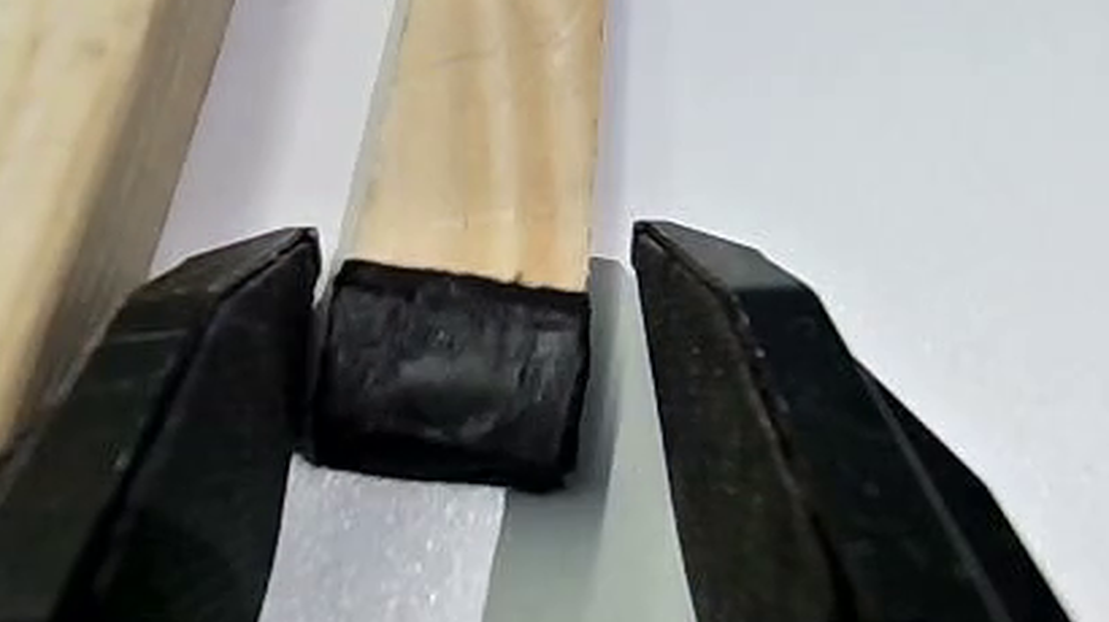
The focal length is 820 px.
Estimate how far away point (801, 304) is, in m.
0.07
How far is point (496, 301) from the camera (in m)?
0.09
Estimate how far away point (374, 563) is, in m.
0.09
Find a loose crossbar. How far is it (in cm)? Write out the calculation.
Pixel: (490, 28)
Endpoints: (384, 56), (603, 69)
Span in the image = √((603 - 384)² + (69 - 56)²) = 219 px
True span ≈ 2.8 cm
Depth = focal length · true span / span in the image = 820 · 2.8 / 219 = 10.5 cm
